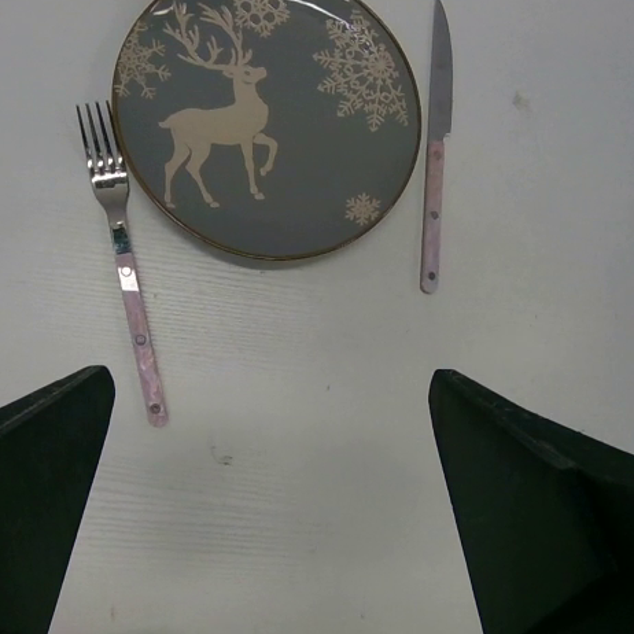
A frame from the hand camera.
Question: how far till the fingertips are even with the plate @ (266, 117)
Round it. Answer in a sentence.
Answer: The forward distance from the fingertips along the gripper's pointing direction to the plate @ (266, 117) is 27 cm.

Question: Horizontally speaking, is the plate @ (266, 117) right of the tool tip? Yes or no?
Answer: no

